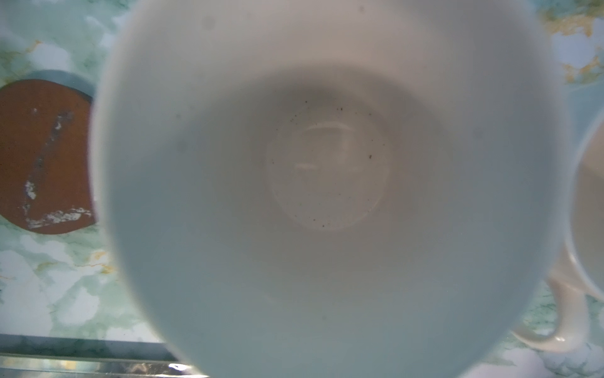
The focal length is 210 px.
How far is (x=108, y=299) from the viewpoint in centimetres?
18.2

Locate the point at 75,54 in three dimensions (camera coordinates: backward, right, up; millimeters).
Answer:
(-163, -188, 93)

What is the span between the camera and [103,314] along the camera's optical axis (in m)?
0.183

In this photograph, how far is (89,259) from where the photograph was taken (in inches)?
7.01

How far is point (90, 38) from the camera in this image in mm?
162

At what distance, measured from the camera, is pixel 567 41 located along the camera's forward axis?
169 millimetres

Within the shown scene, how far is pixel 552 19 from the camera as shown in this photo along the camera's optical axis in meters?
0.168

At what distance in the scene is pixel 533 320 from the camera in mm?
191

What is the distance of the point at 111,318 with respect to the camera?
18.3cm

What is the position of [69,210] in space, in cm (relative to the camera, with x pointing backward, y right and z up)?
(-16.3, -19.4, -1.9)

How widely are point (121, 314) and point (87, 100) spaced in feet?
0.545

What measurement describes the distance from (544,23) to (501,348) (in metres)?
0.265

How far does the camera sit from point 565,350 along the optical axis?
195 millimetres

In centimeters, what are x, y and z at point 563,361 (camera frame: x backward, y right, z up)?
(-19.6, 22.8, -15.7)

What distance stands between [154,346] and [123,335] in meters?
0.028
